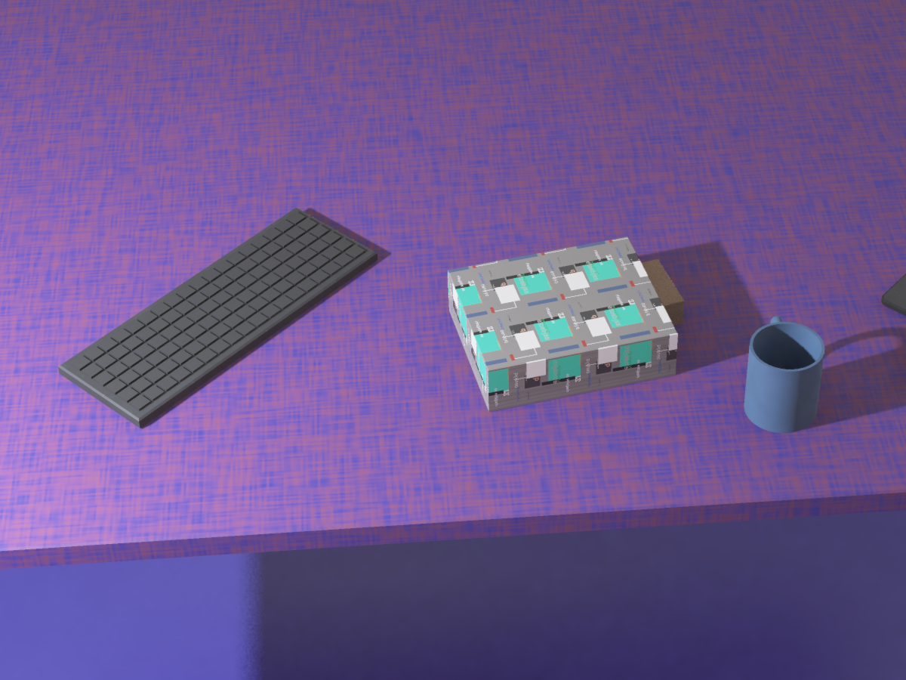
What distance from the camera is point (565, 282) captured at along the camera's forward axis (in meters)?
2.181

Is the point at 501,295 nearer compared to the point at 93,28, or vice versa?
the point at 501,295

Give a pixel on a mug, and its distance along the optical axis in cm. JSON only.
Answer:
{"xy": [784, 376], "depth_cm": 203.5}

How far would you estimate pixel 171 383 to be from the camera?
2.143 metres

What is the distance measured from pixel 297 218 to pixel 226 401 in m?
0.292

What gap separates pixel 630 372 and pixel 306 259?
0.403m

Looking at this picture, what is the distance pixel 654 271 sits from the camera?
2232 millimetres

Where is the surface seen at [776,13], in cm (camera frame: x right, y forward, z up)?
(42.3, 266.6, 42.6)

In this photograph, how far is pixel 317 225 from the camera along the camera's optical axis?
7.660 feet

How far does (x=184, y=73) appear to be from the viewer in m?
2.602

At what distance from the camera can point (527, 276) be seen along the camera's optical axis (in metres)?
2.191

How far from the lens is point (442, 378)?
216.1 cm

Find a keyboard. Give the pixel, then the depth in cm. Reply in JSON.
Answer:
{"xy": [216, 316], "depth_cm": 222.1}

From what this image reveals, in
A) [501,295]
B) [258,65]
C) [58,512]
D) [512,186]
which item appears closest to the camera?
[58,512]

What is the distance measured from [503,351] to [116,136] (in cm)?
66.8

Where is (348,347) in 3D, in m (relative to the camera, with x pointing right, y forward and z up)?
(-0.113, 2.203, -0.008)

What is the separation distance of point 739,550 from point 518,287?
0.940 metres

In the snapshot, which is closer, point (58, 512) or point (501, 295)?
point (58, 512)

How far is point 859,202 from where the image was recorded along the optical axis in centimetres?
236.6
